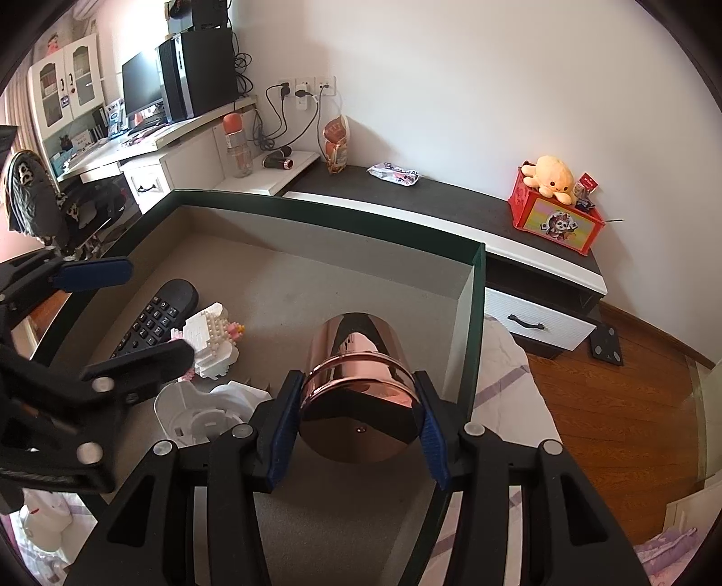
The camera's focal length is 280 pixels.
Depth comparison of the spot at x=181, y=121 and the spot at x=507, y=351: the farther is the spot at x=181, y=121.
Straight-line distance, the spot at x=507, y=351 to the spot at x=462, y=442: 131 mm.
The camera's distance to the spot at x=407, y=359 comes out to 172 mm.
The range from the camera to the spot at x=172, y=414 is 103 mm.
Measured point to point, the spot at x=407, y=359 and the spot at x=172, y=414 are 138 mm apart.
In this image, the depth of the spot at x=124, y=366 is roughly 74 mm.
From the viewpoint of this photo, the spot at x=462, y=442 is 72 mm away.
